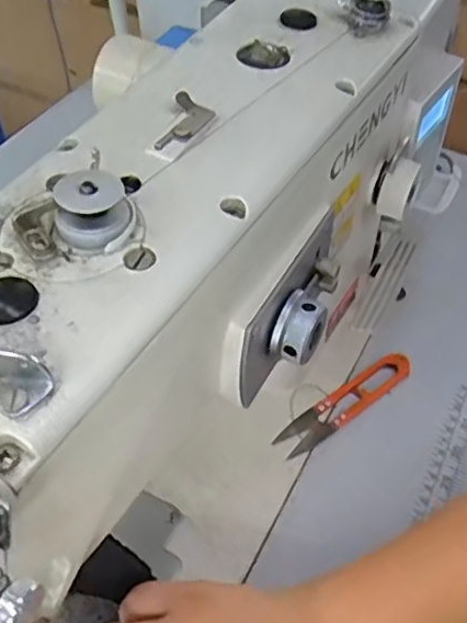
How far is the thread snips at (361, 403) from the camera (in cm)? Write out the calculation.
Edge pixels: (273, 445), (400, 353)
Real size ≈ 11.2 cm
Apparent size = √((400 − 273)² + (445 − 353)²) = 157 px
Focal length ≈ 670 px
Distance from the camera = focal length × real size / apparent size = 670 × 11.2 / 157 = 47.8 cm
